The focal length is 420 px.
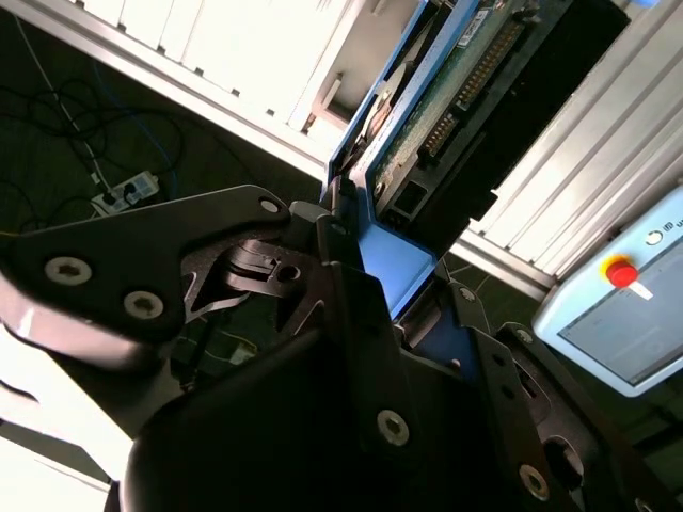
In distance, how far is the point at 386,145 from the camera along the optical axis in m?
0.159

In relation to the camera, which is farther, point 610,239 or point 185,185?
point 185,185

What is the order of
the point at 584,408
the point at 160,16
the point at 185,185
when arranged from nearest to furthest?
the point at 584,408
the point at 160,16
the point at 185,185

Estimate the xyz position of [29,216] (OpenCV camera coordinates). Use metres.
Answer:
(-1.044, -0.127, 1.403)

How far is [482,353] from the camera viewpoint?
97 millimetres

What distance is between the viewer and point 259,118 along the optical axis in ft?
1.454

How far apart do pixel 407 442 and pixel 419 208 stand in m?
0.074

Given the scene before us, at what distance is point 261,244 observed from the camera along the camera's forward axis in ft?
0.345

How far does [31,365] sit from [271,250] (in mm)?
55

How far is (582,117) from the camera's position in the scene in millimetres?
436

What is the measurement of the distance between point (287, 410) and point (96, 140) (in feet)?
4.838

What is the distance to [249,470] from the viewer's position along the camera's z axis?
0.188 feet

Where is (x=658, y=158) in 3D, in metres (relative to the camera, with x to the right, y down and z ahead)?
(0.347, -0.104, 0.454)

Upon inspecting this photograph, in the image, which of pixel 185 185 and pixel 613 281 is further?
pixel 185 185

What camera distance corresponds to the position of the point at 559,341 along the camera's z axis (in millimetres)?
538

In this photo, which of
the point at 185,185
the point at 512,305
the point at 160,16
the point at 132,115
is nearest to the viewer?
the point at 160,16

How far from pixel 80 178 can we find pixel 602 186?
143.4 cm

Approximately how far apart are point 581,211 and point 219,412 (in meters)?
0.524

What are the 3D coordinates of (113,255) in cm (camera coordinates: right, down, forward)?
(-4.0, 0.0, 7.4)

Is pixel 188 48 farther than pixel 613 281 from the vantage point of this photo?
No

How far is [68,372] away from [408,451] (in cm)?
5.3

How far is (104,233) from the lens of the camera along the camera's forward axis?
0.077 metres

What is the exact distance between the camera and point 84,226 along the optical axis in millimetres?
76
